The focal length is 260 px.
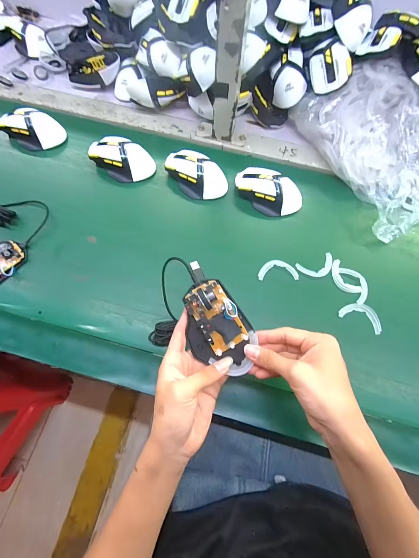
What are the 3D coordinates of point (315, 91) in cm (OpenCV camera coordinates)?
(18.9, -33.4, 46.7)

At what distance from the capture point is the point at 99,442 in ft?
3.111

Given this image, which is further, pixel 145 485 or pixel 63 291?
pixel 63 291

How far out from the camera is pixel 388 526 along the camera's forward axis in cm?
25.1

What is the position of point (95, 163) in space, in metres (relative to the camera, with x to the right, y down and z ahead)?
(-0.210, -0.212, 0.484)

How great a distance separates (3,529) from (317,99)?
1.437m

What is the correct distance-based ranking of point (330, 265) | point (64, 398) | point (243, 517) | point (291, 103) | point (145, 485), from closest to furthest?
point (145, 485)
point (243, 517)
point (330, 265)
point (291, 103)
point (64, 398)

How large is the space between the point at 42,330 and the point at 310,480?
445 mm

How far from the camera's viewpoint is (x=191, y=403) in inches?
10.55

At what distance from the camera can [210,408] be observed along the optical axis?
1.008 feet

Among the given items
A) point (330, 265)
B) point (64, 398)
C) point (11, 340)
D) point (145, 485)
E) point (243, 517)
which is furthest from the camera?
point (64, 398)

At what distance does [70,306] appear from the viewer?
1.292 feet

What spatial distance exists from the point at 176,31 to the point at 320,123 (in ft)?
0.992

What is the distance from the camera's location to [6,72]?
546 millimetres

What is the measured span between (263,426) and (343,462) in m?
0.104

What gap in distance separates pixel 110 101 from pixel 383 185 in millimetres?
551

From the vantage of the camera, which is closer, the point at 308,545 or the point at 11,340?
the point at 308,545

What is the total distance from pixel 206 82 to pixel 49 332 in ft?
1.551

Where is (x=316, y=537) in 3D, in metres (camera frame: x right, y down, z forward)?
(0.128, 0.310, 0.315)

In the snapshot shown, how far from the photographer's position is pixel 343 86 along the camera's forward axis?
45.6 centimetres

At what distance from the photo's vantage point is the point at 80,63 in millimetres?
544

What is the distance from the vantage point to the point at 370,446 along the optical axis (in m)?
0.240

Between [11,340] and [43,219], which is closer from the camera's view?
[11,340]
